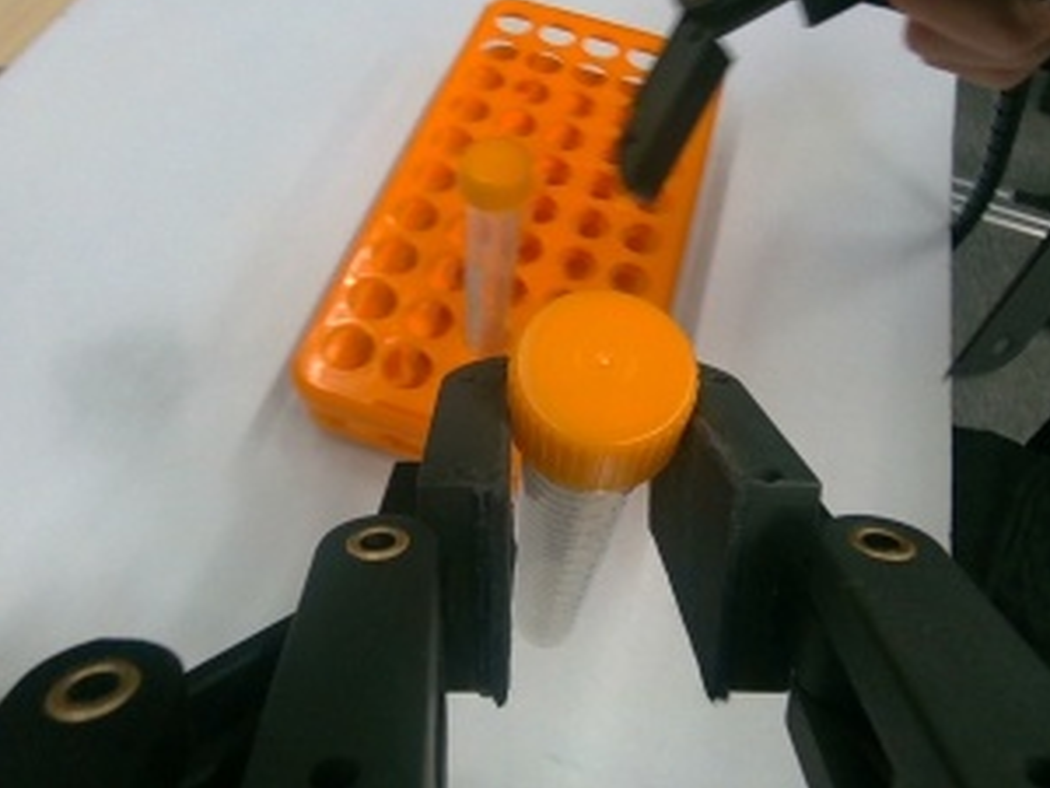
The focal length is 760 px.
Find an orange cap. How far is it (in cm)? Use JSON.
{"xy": [603, 372], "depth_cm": 8.6}
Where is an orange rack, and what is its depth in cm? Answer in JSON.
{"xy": [544, 82], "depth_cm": 35.5}
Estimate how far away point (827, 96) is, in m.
0.43
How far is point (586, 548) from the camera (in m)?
0.12
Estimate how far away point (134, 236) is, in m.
0.35
